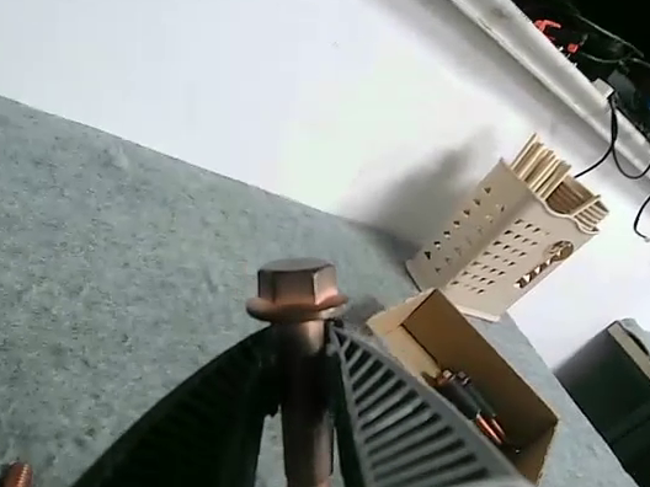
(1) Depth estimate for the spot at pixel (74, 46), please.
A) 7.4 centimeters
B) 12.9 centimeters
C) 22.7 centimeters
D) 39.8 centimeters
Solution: D) 39.8 centimeters
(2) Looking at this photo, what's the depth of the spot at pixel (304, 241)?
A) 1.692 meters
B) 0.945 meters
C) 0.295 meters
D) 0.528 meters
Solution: D) 0.528 meters
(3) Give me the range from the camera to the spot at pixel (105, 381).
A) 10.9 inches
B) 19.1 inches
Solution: A) 10.9 inches
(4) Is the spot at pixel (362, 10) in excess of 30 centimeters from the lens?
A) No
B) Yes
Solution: B) Yes
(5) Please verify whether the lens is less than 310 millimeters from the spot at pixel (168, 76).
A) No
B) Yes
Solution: A) No
